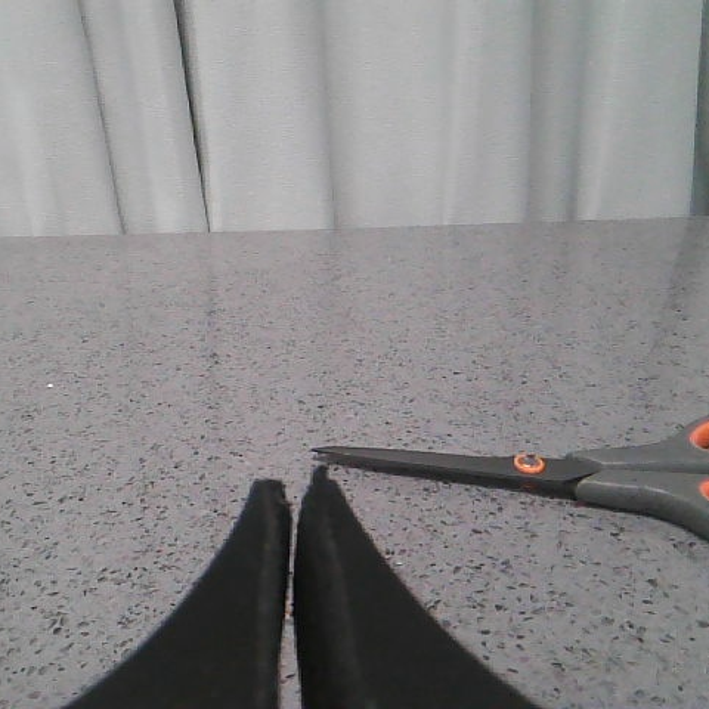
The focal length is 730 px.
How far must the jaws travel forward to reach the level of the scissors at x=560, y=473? Still 132 mm.
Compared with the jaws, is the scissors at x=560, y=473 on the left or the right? Right for the scissors at x=560, y=473.
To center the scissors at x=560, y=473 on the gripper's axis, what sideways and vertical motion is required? The gripper should go 99 mm to the right and 72 mm down.
